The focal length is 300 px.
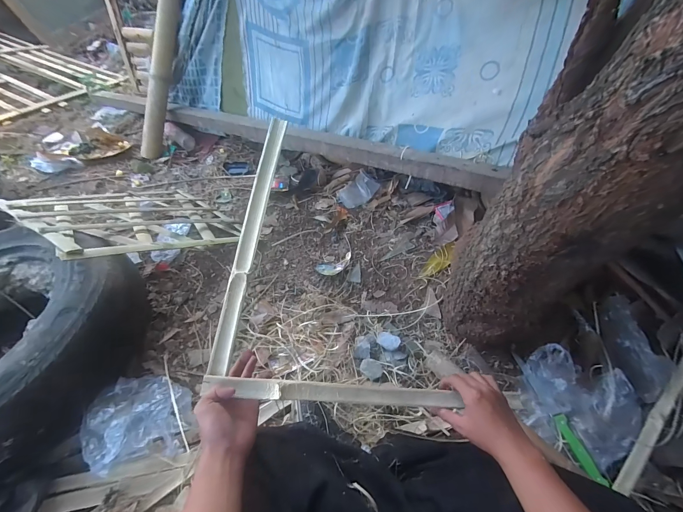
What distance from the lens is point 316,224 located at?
1.025m

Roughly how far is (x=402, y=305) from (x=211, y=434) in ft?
1.743

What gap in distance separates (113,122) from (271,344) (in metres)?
1.511

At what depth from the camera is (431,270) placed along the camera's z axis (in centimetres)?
81.2

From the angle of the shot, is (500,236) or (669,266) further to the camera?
(669,266)

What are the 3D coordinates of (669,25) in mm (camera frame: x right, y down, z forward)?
(253, -178, 233)

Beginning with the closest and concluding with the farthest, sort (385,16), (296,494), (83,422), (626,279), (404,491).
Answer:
(296,494) → (404,491) → (83,422) → (626,279) → (385,16)

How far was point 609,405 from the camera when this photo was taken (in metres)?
0.560

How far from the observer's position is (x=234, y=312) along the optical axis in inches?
18.69

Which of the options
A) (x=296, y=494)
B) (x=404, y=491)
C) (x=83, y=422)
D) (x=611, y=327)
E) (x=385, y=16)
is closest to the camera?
(x=296, y=494)

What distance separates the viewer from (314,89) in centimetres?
112.8

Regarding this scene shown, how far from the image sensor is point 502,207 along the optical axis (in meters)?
0.439

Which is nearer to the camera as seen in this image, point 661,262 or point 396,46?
point 661,262

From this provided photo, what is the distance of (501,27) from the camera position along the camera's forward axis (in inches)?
31.62

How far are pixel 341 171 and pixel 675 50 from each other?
973mm

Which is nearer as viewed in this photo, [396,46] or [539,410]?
[539,410]

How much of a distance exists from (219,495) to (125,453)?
327 millimetres

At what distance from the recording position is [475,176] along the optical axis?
785mm

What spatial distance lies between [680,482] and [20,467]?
1.164 meters

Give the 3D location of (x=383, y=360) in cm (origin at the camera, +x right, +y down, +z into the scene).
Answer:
(9.9, 24.4, 70.5)

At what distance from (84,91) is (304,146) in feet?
5.475

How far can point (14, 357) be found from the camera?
0.526 metres

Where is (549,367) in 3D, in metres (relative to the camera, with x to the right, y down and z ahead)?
(0.423, 0.226, 0.614)
